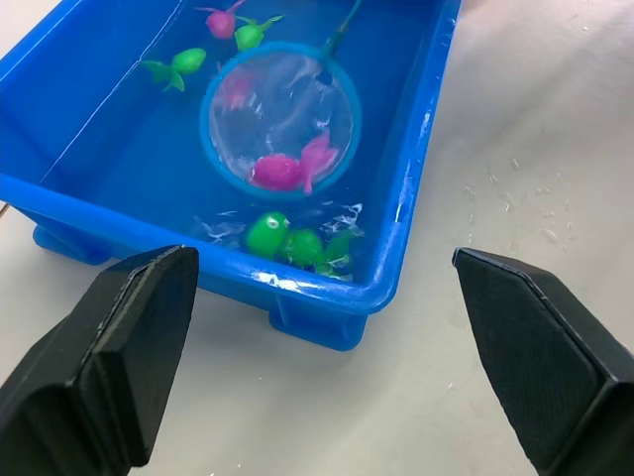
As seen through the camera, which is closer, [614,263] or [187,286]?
[187,286]

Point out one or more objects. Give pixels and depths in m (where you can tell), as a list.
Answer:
- net (280, 122)
- pink fish (288, 169): 0.188 m
- green fish (267, 233): 0.189 m

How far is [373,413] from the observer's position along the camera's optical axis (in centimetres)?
17.9

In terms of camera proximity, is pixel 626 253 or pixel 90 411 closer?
pixel 90 411

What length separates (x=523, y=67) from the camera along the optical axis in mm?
291

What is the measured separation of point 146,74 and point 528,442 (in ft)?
0.839

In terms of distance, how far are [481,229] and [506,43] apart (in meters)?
0.177

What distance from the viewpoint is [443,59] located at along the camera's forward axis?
0.612 ft

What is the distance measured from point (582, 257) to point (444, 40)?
0.469 feet

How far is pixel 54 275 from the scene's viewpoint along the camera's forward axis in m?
0.200

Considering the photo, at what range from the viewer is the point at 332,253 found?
197mm

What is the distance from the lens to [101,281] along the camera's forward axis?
0.231 ft

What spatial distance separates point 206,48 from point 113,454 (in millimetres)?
246

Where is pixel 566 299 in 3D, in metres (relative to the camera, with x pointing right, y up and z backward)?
(0.044, -0.011, -0.068)

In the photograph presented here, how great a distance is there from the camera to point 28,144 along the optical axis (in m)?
0.181

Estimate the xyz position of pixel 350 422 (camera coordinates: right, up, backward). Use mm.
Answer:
(16, -83, -176)

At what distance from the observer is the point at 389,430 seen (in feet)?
0.573

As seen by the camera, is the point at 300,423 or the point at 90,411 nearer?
the point at 90,411
